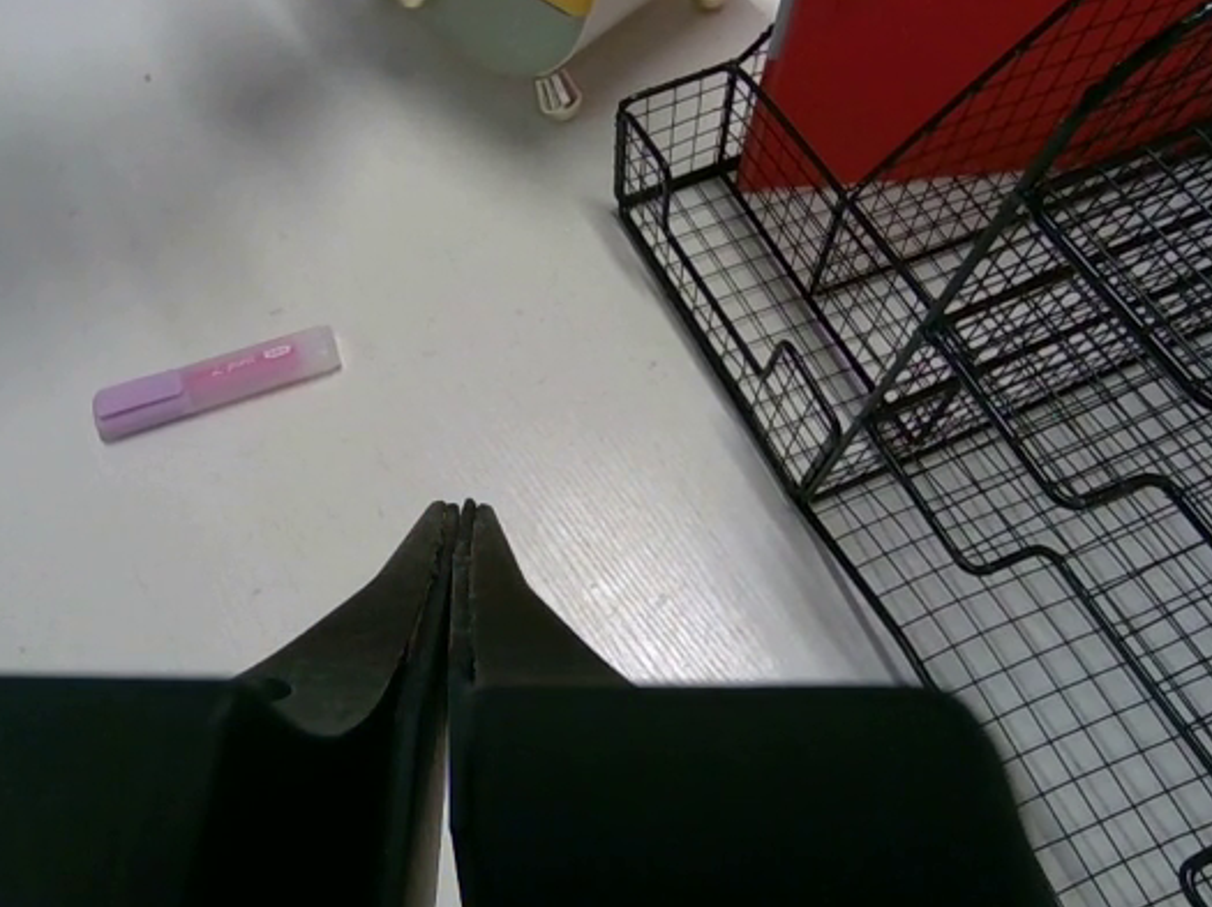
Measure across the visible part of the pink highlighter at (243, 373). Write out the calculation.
Physical size ≈ 11.7 cm
Endpoints: (95, 419), (336, 345)
Apparent size = √((336 - 95)² + (419 - 345)²) = 252 px
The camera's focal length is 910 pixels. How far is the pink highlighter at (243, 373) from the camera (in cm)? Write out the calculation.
Depth = focal length · physical size / apparent size = 910 · 11.7 / 252 = 42.2 cm
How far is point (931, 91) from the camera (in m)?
0.405
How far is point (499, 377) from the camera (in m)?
0.431
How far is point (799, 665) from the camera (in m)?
0.362
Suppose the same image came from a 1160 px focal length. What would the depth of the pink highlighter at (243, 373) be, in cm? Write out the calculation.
Depth = focal length · physical size / apparent size = 1160 · 11.7 / 252 = 53.9 cm
